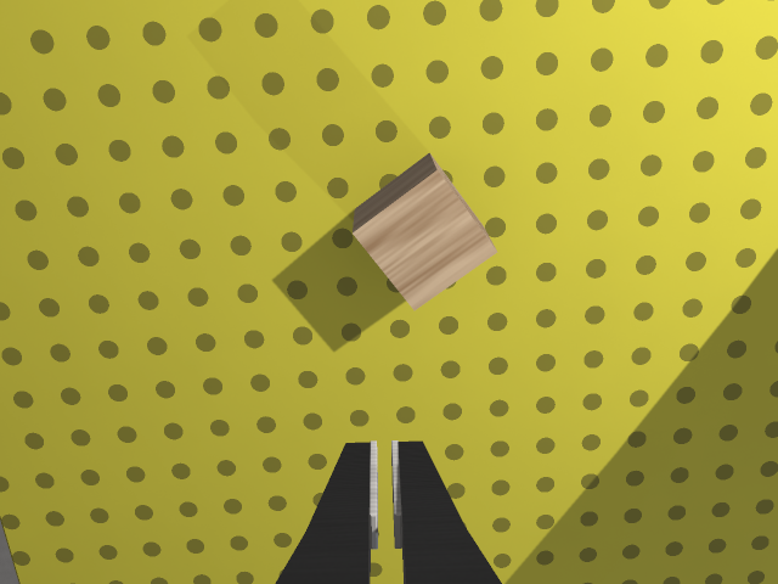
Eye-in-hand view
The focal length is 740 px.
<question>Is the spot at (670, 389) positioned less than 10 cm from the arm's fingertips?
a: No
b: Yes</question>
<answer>a</answer>
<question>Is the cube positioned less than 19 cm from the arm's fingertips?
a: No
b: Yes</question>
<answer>b</answer>
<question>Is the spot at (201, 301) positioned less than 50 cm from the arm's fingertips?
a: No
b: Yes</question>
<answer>b</answer>
